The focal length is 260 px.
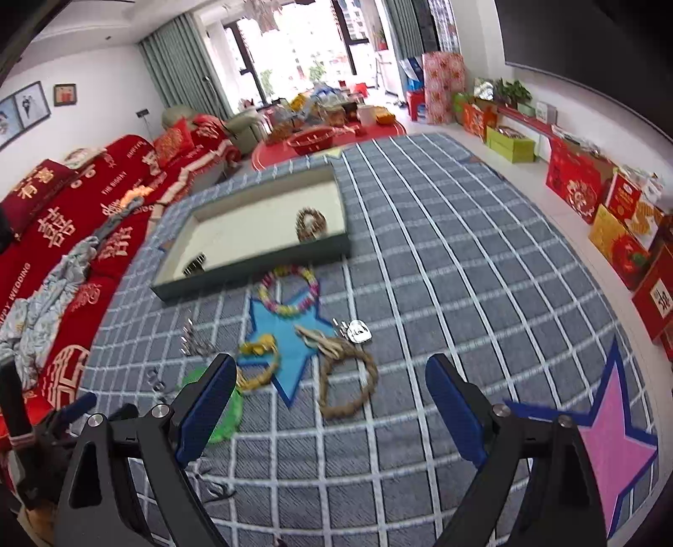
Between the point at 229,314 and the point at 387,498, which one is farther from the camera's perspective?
the point at 229,314

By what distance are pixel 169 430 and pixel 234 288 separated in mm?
261

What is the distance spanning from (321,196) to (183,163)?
1658 millimetres

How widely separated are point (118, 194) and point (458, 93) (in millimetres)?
3021

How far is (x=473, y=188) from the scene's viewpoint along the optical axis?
0.328m

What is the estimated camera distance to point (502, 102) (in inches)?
57.63

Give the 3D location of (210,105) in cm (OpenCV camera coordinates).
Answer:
(-153.1, -233.9, 245.1)

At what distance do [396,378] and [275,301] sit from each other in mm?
152

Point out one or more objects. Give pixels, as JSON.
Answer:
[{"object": "rope bracelet", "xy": [347, 378]}, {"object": "beaded bracelet", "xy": [311, 224]}]

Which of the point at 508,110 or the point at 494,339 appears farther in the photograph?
the point at 508,110

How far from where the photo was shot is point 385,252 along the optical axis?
285 mm

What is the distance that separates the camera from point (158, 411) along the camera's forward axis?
6.5 cm

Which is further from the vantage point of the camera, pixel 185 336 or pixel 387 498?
pixel 185 336

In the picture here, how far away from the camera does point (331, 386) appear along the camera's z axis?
0.665 ft

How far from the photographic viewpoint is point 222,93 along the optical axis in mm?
2402

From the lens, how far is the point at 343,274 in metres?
0.280

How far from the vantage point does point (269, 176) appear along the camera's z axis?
527 mm

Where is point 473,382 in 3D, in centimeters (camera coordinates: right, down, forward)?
(11.4, 7.4, 17.2)
